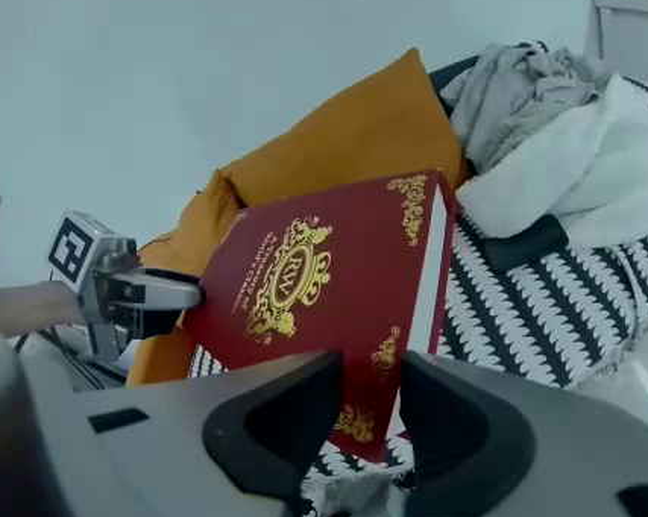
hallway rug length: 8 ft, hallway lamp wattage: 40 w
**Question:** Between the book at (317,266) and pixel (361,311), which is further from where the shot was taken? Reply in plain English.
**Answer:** The book at (317,266).

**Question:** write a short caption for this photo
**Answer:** two grippers handling an ornate red book

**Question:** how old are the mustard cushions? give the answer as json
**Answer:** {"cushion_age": null, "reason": "can't tell from the photo"}

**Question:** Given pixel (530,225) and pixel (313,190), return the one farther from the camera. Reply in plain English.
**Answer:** Pixel (313,190) is the more distant one.

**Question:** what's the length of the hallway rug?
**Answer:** 8 ft

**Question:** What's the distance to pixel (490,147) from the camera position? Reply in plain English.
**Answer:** Maybe 33.6 cm.

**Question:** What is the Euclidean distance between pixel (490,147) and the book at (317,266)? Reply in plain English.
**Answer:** Roughly 43.5 cm in a straight line.

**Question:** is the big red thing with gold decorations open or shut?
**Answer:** shut

